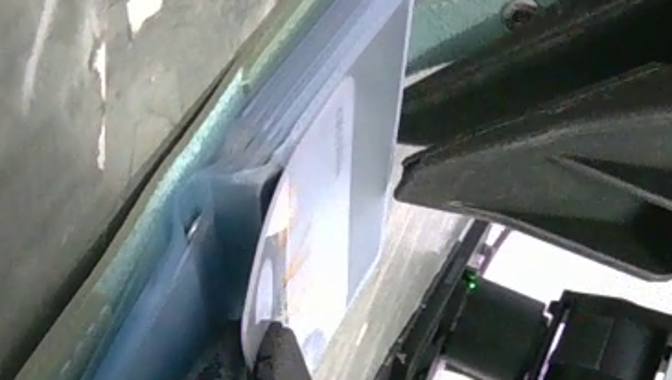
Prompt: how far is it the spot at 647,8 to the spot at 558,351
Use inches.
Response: about 13.4 in

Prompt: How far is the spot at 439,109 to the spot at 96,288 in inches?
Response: about 4.6 in

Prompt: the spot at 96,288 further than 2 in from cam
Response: yep

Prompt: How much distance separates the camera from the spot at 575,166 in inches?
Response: about 7.6 in

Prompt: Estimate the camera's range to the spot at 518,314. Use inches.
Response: about 20.3 in

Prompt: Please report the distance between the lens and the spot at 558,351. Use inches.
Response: about 19.5 in

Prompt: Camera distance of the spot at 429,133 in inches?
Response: about 8.1 in

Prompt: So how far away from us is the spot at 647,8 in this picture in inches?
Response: about 7.6 in

